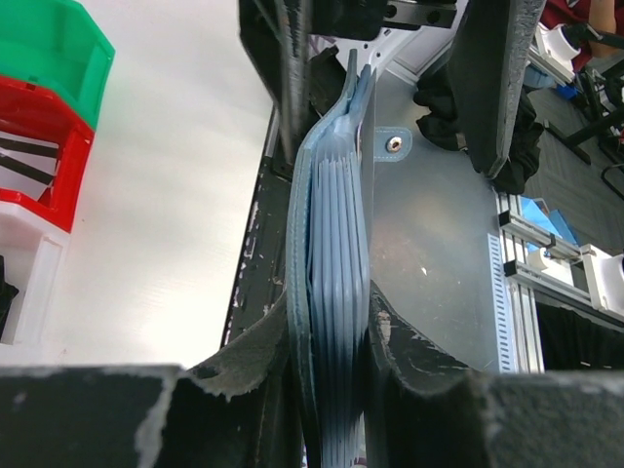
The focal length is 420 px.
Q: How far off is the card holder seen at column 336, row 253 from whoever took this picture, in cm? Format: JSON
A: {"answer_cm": 10.1}
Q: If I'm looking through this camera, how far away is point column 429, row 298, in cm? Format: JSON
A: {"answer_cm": 66.4}
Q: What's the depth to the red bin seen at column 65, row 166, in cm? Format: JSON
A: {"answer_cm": 42.5}
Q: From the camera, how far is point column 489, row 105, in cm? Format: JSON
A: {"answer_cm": 14.2}
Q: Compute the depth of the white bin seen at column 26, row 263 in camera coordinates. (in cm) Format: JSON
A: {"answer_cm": 41.1}
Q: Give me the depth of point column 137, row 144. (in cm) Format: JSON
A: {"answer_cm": 52.3}
